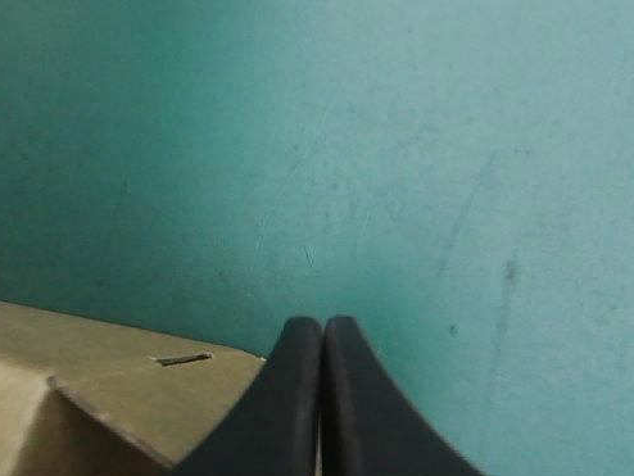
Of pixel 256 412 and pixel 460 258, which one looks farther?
pixel 460 258

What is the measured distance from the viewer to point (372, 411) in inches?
3.43

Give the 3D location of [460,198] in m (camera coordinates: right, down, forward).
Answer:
(0.068, -0.019, 0.300)

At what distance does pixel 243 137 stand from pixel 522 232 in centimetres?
14.1

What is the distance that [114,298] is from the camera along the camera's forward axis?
12.31 inches

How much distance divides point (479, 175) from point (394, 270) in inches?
2.37

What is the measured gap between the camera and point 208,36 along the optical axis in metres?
0.32

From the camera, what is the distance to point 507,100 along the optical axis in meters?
0.30

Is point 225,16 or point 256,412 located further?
point 225,16

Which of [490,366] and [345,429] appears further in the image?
[490,366]

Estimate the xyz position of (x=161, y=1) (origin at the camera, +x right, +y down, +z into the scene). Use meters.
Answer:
(-0.080, -0.122, 0.321)

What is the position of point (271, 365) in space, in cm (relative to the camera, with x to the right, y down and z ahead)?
(-0.7, 2.0, 10.0)

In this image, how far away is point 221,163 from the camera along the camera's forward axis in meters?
0.31

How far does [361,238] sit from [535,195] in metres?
0.08

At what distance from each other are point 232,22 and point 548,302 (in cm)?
20.4

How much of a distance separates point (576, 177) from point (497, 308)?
71 millimetres

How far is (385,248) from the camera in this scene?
0.30 meters

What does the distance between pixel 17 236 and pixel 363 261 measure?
17.3cm

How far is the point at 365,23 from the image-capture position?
0.31 metres

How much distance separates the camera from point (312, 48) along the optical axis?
0.31 meters

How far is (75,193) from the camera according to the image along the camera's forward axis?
318 millimetres
